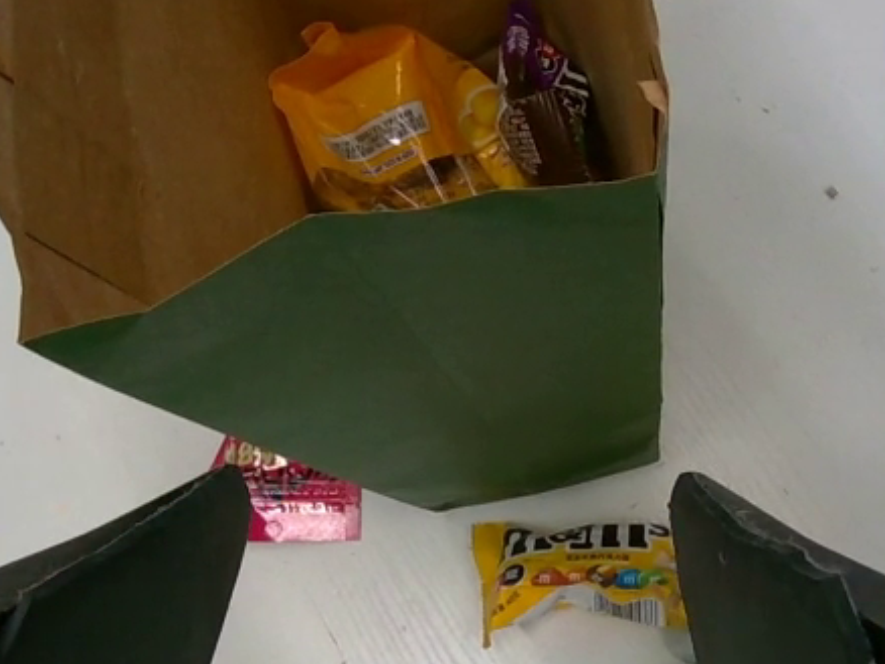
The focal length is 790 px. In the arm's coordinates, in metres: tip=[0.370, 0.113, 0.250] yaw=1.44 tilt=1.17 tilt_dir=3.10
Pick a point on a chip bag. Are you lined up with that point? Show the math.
Chip bag: pixel (390, 114)
Going straight down, the gripper lands at: (561, 563)
Error right in the picture ≈ -0.059 m
Error up in the picture ≈ 0.172 m
Picture right, in the arm's axes = (cos(yaw), sin(yaw)) = (cos(1.44), sin(1.44)) = (0.130, 0.991)
Picture up, in the arm's axes = (-sin(yaw), cos(yaw)) = (-0.991, 0.130)
Move = error right · picture right + error up · picture up = -0.059 · (0.130, 0.991) + 0.172 · (-0.991, 0.130) = (-0.178, -0.036) m
Goal = tip + move = (0.370, 0.113) + (-0.178, -0.036) = (0.192, 0.077) m
Length of the move = √((-0.178)² + (-0.036)²) = 0.182 m
Lined up (within 0.02 m)? 0.182 ≥ 0.02, so no
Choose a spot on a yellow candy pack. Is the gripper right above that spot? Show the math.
Yellow candy pack: pixel (605, 568)
Going straight down, the gripper lands at: (561, 563)
Error right in the picture ≈ 0.018 m
Error up in the picture ≈ -0.002 m
Picture right, in the arm's axes = (cos(yaw), sin(yaw)) = (cos(1.44), sin(1.44)) = (0.130, 0.991)
Picture up, in the arm's axes = (-sin(yaw), cos(yaw)) = (-0.991, 0.130)
Move = error right · picture right + error up · picture up = 0.018 · (0.130, 0.991) + (-0.002) · (-0.991, 0.130) = (0.004, 0.018) m
Goal = tip + move = (0.370, 0.113) + (0.004, 0.018) = (0.374, 0.131) m
Length of the move = √(0.004² + 0.018²) = 0.018 m
Lined up (within 0.02 m)? 0.018 < 0.02, so yes
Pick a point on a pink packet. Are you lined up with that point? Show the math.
Pink packet: pixel (304, 503)
Going straight down, the gripper lands at: (561, 563)
Error right in the picture ≈ -0.134 m
Error up in the picture ≈ 0.033 m
Picture right, in the arm's axes = (cos(yaw), sin(yaw)) = (cos(1.44), sin(1.44)) = (0.130, 0.991)
Picture up, in the arm's axes = (-sin(yaw), cos(yaw)) = (-0.991, 0.130)
Move = error right · picture right + error up · picture up = -0.134 · (0.130, 0.991) + 0.033 · (-0.991, 0.130) = (-0.050, -0.129) m
Goal = tip + move = (0.370, 0.113) + (-0.050, -0.129) = (0.320, -0.016) m
Length of the move = √((-0.050)² + (-0.129)²) = 0.138 m
Lined up (within 0.02 m)? 0.138 ≥ 0.02, so no
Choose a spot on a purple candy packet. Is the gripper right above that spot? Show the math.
Purple candy packet: pixel (546, 158)
Going straight down, the gripper lands at: (561, 563)
Error right in the picture ≈ 0.002 m
Error up in the picture ≈ 0.152 m
Picture right, in the arm's axes = (cos(yaw), sin(yaw)) = (cos(1.44), sin(1.44)) = (0.130, 0.991)
Picture up, in the arm's axes = (-sin(yaw), cos(yaw)) = (-0.991, 0.130)
Move = error right · picture right + error up · picture up = 0.002 · (0.130, 0.991) + 0.152 · (-0.991, 0.130) = (-0.150, 0.022) m
Goal = tip + move = (0.370, 0.113) + (-0.150, 0.022) = (0.220, 0.135) m
Length of the move = √((-0.150)² + 0.022²) = 0.152 m
Lined up (within 0.02 m)? 0.152 ≥ 0.02, so no
